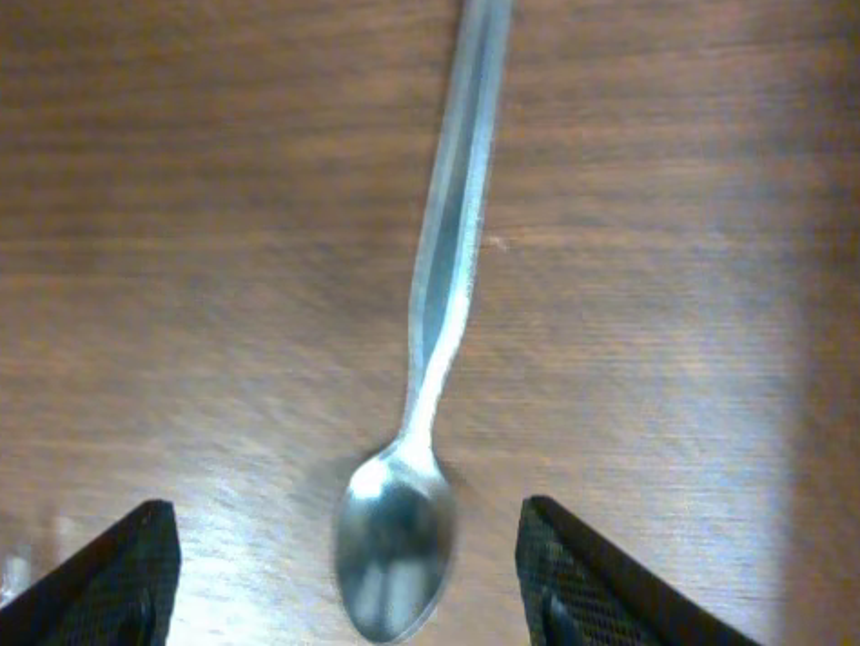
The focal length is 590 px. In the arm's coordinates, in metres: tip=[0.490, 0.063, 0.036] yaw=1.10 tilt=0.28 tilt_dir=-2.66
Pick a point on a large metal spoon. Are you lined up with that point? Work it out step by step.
Large metal spoon: at (396, 516)
Where the gripper would land: (390, 417)
Offset right in the picture ~ 0.002 m
Offset up in the picture ~ -0.025 m
Picture right, in the arm's axes = (cos(yaw), sin(yaw)) = (cos(1.10), sin(1.10)) = (0.454, 0.891)
Picture up, in the arm's axes = (-sin(yaw), cos(yaw)) = (-0.891, 0.454)
Move = offset right * picture right + offset up * picture up = 0.002 * (0.454, 0.891) + (-0.025) * (-0.891, 0.454) = (0.023, -0.010) m
Goal = tip + move = (0.490, 0.063) + (0.023, -0.010) = (0.513, 0.053) m
Distance to move = sqrt(0.023**2 + (-0.010)**2) = 0.025 m
Lined up (within 0.02 m)? 0.025 >= 0.02, so no
